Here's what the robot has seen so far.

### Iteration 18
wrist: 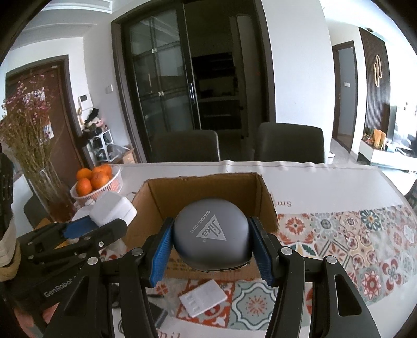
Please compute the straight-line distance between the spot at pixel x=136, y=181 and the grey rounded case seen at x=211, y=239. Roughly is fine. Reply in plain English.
Looks like 62 cm.

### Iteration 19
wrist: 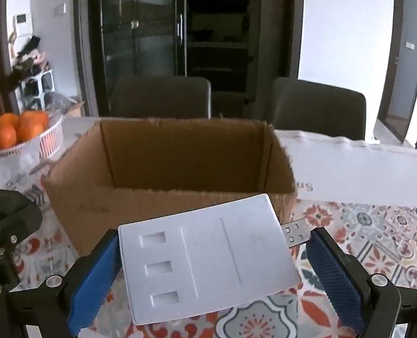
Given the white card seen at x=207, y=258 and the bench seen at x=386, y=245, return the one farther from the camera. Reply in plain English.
The bench is further.

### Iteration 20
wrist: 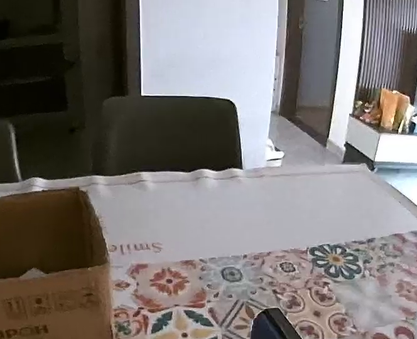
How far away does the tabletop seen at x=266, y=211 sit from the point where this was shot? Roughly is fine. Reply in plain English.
Roughly 71 cm.
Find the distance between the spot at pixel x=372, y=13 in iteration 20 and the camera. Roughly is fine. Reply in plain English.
Looks like 252 cm.
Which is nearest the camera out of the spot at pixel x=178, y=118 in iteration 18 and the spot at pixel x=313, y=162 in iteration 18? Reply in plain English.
Pretty sure it's the spot at pixel x=313, y=162 in iteration 18.
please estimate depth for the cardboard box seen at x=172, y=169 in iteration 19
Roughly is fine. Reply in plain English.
About 34 cm.
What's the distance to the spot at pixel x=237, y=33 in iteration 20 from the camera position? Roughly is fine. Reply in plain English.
The spot at pixel x=237, y=33 in iteration 20 sits about 158 cm away.
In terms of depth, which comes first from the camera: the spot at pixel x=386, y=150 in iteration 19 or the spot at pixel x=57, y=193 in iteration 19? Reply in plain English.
That's the spot at pixel x=57, y=193 in iteration 19.
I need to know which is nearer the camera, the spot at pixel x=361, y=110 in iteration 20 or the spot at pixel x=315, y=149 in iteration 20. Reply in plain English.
The spot at pixel x=361, y=110 in iteration 20 is in front.
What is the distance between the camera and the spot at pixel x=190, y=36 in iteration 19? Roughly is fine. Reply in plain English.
That's 154 cm.
